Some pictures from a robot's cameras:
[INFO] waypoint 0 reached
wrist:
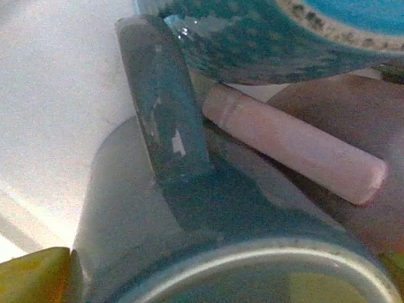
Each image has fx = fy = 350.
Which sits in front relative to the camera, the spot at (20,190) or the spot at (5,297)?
the spot at (5,297)
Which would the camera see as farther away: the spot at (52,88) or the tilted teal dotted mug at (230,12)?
Farther: the spot at (52,88)
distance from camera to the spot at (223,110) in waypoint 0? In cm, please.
It's roughly 12 centimetres from the lens.
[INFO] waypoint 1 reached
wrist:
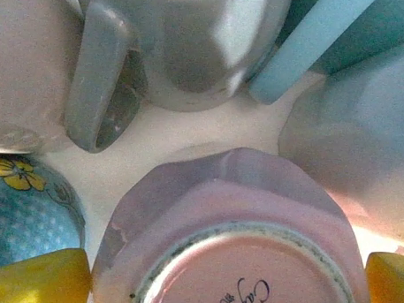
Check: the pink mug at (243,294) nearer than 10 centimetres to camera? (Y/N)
Y
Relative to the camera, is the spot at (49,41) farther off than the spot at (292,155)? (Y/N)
N
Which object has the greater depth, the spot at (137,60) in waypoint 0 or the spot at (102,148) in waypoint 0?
The spot at (102,148) in waypoint 0 is deeper.
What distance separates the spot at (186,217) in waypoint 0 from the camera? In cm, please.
Roughly 7 centimetres.
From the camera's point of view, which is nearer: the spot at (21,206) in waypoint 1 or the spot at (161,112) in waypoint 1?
I'd say the spot at (21,206) in waypoint 1.
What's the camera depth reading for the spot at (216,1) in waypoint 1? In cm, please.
About 8 centimetres from the camera.
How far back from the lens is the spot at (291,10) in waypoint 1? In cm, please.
It's roughly 12 centimetres from the lens.
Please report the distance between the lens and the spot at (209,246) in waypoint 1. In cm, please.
Estimated at 7 centimetres.
